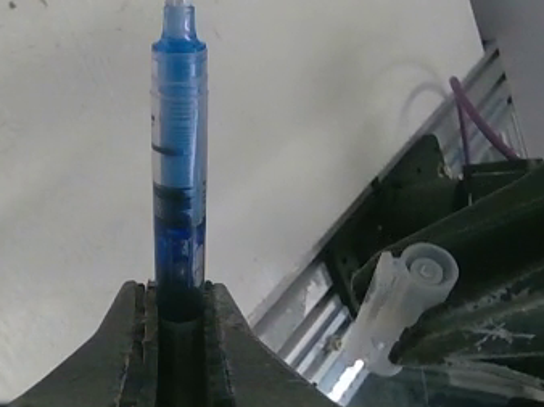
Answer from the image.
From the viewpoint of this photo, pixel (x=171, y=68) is 10.1 cm away.
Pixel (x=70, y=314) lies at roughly 31.2 cm from the camera.
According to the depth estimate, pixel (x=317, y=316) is 47.7 cm from the camera.
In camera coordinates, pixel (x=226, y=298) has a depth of 12.9 cm.
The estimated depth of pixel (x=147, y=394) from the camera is 8.8 cm.
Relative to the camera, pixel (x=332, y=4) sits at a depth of 50.3 cm.
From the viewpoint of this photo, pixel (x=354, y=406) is 51.1 cm away.
